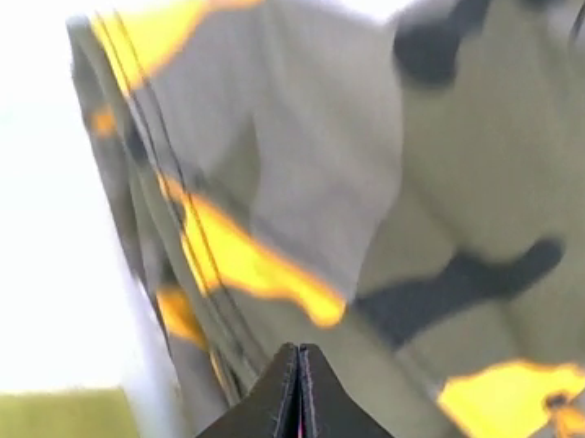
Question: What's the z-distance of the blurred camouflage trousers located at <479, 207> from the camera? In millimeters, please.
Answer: 260 millimeters.

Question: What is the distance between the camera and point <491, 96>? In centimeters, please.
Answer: 26.3 centimeters.

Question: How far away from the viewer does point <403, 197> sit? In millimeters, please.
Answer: 266 millimeters.

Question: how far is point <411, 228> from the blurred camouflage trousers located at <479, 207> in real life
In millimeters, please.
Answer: 29 millimeters.

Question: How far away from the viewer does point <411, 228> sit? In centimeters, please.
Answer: 26.3 centimeters.

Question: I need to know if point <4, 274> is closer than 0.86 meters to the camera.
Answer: Yes.

